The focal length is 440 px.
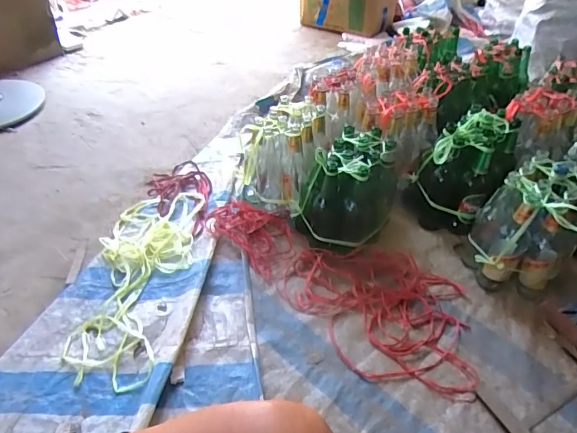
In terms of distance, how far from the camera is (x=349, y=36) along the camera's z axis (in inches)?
108.68

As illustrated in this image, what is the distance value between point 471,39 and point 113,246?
2349 millimetres

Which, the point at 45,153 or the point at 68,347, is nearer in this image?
the point at 68,347

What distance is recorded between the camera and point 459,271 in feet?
3.931

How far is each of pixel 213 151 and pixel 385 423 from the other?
1109 millimetres

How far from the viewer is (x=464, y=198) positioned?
1.262 m

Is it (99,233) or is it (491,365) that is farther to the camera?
(99,233)

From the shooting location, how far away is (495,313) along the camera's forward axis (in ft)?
3.588

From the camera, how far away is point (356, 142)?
1.186 metres

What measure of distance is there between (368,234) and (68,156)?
1.193m

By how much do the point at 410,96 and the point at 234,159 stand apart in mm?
604

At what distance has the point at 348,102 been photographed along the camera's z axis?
4.727ft

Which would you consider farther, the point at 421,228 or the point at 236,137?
the point at 236,137

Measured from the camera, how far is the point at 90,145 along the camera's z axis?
173.9 centimetres

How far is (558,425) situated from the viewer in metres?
0.917

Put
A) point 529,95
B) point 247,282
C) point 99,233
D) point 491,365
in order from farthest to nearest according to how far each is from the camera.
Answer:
point 529,95
point 99,233
point 247,282
point 491,365

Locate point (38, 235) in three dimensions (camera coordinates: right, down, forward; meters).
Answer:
(-0.755, 0.058, 1.291)

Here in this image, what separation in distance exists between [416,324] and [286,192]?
51.0cm

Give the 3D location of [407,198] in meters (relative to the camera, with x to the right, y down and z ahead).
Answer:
(0.367, -0.055, 1.407)

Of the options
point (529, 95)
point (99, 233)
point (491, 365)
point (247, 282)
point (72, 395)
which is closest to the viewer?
point (72, 395)

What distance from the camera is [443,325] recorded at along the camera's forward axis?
1057 mm

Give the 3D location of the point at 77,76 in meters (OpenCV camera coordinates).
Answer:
(-1.233, -0.818, 2.520)

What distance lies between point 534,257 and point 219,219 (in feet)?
2.633
